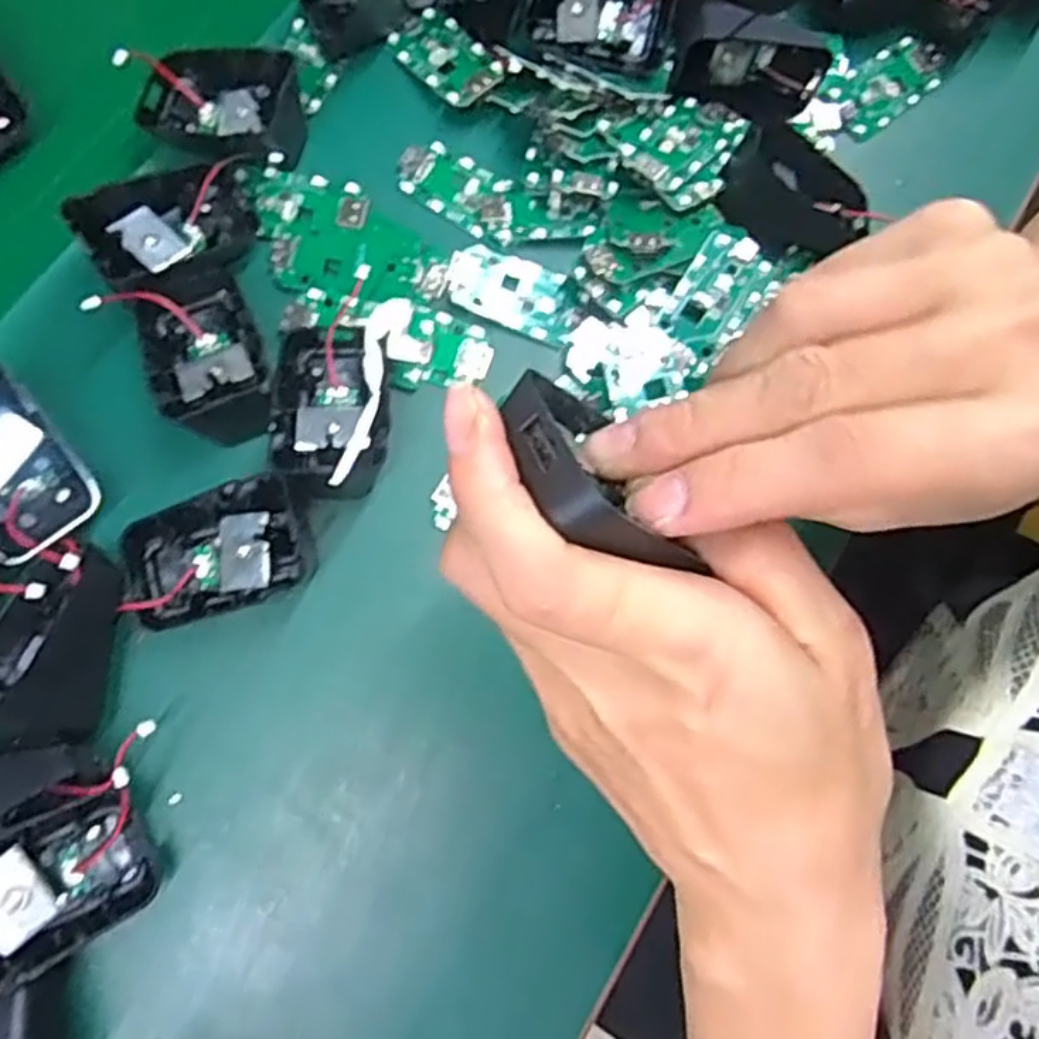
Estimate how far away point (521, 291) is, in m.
0.382
